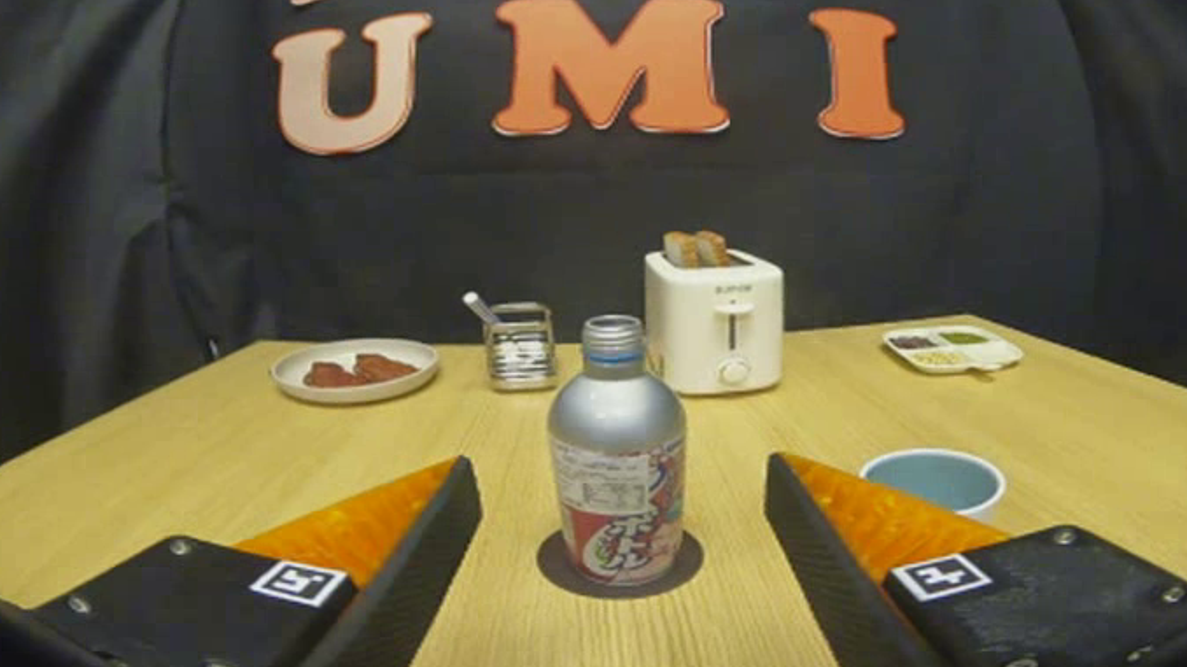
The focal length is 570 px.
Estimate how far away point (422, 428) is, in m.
0.499
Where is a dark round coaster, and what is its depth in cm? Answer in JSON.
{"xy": [555, 566], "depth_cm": 28.5}
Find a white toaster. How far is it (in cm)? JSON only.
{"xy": [709, 303], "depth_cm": 52.4}
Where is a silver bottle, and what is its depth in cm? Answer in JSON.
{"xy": [617, 408], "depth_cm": 24.6}
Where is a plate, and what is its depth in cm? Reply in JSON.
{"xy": [337, 352], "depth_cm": 68.6}
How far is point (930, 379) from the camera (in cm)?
54.7
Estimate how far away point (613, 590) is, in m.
0.260
